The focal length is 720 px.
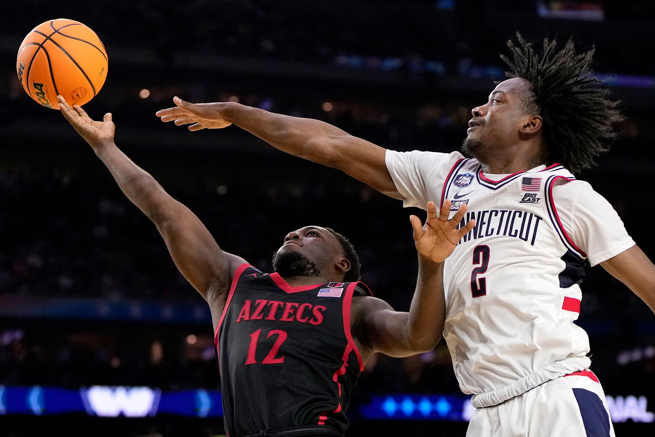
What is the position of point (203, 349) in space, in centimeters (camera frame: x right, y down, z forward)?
(-247, 262, 1448)

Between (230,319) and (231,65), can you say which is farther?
(231,65)

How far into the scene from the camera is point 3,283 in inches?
519

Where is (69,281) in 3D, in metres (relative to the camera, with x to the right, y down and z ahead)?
(-4.81, 1.18, 13.53)

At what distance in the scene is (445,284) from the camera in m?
3.37

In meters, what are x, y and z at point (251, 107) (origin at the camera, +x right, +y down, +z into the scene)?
(-0.42, -0.61, 3.99)

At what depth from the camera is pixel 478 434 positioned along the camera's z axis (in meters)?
3.08

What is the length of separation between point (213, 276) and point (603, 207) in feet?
7.09

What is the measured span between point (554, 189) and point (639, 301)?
13276mm

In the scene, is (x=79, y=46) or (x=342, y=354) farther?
(x=79, y=46)

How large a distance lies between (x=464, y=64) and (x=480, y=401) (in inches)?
686

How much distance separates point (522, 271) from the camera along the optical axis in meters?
3.11

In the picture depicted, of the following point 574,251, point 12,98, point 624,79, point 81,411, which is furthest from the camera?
point 624,79

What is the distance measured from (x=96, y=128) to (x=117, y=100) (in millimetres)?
15773

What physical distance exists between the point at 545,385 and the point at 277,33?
58.1 ft

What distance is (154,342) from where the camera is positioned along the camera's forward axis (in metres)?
13.8

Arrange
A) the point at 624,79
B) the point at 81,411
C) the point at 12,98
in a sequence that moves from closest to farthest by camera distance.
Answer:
1. the point at 81,411
2. the point at 12,98
3. the point at 624,79

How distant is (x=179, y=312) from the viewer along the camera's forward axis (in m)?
13.7

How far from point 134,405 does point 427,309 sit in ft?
31.7

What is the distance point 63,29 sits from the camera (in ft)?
15.0

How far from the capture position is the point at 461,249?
3337mm

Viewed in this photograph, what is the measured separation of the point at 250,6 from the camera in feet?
65.9

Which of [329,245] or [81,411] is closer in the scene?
[329,245]
